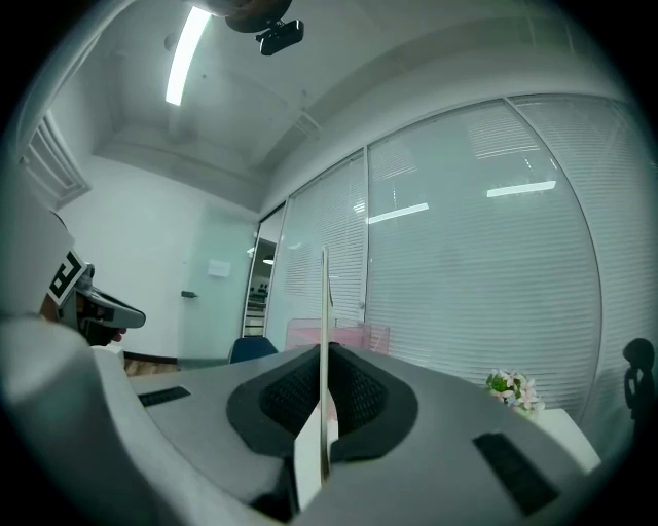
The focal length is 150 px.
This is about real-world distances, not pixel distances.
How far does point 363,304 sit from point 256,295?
7.867ft

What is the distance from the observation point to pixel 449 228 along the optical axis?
59.4cm

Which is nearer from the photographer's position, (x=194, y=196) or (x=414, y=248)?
(x=414, y=248)

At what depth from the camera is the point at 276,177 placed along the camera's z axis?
8.591 ft

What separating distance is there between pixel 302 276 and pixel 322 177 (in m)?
1.06

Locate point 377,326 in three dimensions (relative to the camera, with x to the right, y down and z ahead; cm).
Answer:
(23.6, 30.9, 70.2)

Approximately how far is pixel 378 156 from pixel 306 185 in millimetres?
898

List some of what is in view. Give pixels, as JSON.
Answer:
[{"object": "notebook", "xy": [308, 453]}]

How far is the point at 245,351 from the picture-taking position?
0.95 metres

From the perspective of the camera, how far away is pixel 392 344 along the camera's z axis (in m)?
0.64

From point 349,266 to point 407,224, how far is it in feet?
1.37

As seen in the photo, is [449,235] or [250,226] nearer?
[449,235]

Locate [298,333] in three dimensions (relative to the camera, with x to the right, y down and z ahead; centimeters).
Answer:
(-13.2, 30.9, 63.3)

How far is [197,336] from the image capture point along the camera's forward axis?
5.429 ft

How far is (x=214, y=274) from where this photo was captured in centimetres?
192.1

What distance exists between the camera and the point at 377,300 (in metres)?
0.75

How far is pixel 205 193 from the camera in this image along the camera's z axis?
1.90 meters
